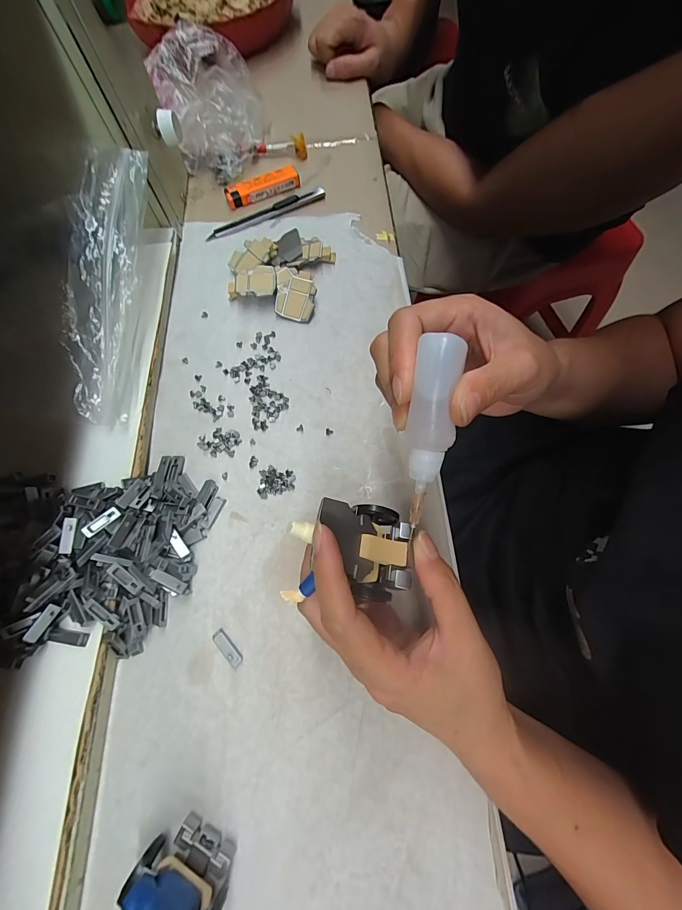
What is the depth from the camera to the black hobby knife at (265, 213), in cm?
37.6
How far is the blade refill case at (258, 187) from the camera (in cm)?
38.6
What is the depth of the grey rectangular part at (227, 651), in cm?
23.8
